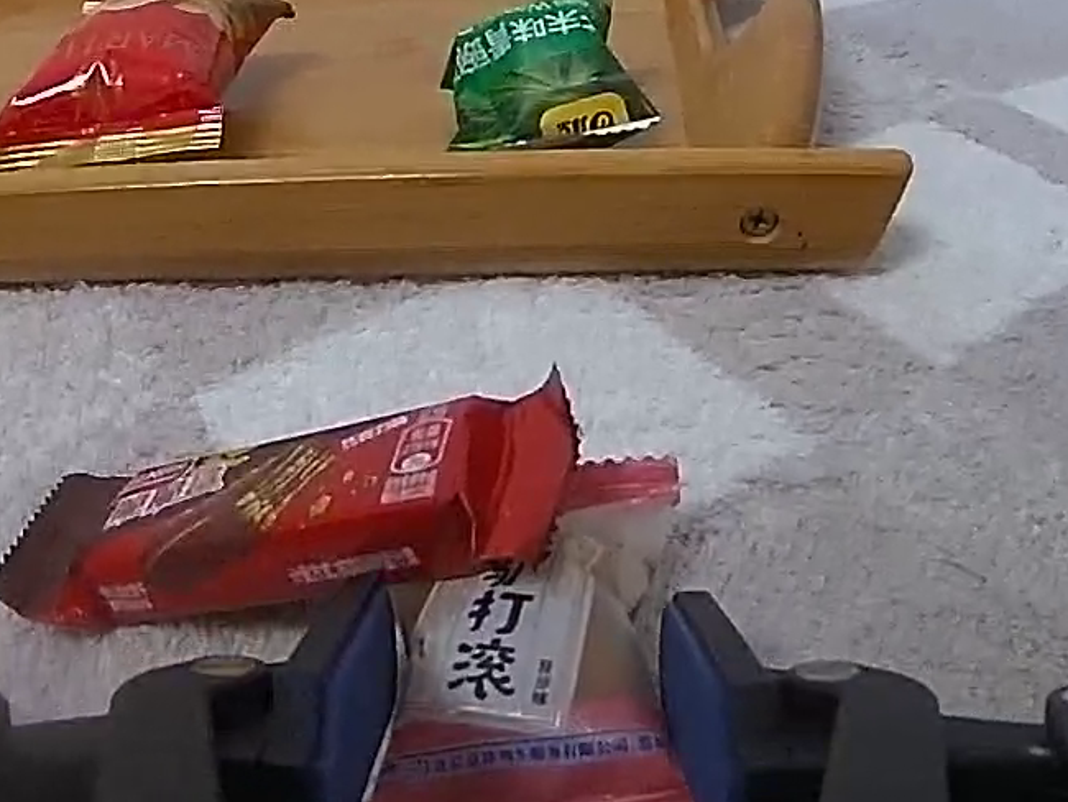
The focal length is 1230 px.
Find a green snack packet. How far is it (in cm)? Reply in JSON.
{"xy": [529, 79], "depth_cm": 28.0}
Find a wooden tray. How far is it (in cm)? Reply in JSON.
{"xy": [373, 35], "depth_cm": 38.6}
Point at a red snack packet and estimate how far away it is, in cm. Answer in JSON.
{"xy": [419, 495], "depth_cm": 16.2}
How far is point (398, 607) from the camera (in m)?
0.161
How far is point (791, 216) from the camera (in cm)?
25.0
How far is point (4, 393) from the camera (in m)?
0.240
